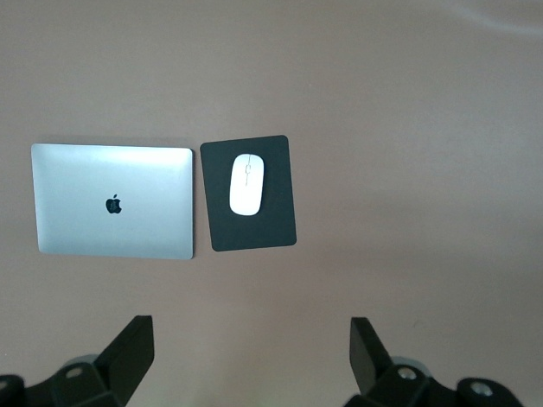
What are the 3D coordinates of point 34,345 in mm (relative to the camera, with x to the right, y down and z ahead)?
(-488, 292, 681)

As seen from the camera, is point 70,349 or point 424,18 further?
point 70,349

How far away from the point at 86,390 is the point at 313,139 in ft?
1.84

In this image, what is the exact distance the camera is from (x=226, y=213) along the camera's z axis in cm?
63.8

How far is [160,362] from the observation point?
2.235ft

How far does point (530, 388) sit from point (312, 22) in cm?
83.6

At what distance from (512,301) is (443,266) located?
0.16m

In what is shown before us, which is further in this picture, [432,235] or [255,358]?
[255,358]

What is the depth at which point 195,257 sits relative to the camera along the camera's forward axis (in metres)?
0.65

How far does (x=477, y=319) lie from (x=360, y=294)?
0.24 metres

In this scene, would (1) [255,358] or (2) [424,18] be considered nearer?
(2) [424,18]

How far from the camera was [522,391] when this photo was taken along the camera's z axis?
674mm

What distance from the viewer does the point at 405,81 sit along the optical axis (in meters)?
0.60

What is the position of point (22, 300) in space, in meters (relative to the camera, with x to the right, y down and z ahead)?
(-0.503, 0.195, 0.669)

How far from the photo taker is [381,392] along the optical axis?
0.323 feet

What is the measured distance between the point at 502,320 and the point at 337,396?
0.36 metres

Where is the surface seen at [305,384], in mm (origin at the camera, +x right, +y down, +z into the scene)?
(70, 374, 682)

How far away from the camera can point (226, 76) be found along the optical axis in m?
0.60

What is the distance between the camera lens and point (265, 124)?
0.61m

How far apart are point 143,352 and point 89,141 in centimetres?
58.9

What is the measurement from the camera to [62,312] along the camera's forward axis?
671mm
